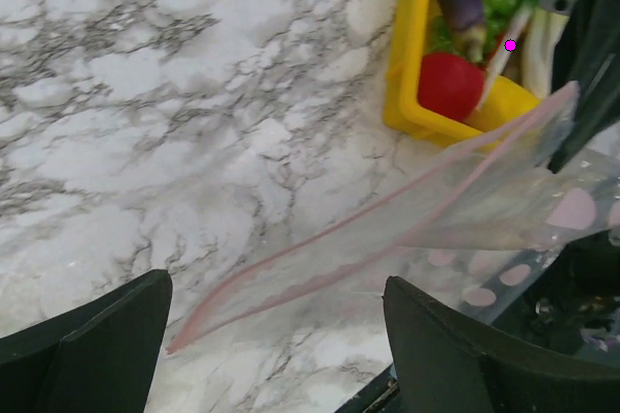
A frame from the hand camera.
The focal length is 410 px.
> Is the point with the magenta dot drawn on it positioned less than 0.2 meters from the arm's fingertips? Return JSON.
{"result": false}
